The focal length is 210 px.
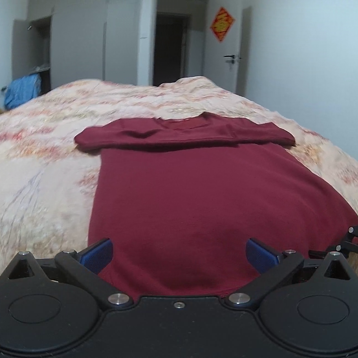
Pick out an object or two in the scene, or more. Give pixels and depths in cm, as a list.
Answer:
- maroon shirt (191, 198): 25.8 cm

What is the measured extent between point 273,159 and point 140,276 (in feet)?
1.100

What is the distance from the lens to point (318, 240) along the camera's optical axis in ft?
0.745

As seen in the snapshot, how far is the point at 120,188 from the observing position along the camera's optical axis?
26.9 cm

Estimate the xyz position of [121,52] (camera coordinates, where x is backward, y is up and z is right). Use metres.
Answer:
(-2.394, 1.755, -0.782)

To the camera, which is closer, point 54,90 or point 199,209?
point 199,209

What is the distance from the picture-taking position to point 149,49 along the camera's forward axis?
8.105 ft

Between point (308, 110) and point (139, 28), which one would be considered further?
point (139, 28)

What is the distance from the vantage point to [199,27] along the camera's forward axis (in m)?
3.288

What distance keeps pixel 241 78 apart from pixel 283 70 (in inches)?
33.17

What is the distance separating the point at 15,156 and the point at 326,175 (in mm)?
685

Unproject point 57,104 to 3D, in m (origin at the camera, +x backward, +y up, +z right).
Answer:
(-0.952, 0.422, -0.675)

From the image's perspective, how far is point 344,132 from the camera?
4.029 feet

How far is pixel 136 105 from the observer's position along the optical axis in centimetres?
82.4

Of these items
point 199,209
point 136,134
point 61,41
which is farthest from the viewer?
point 61,41

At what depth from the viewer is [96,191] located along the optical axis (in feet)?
0.837

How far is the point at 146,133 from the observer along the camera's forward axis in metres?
0.452

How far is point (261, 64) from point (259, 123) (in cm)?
202.0
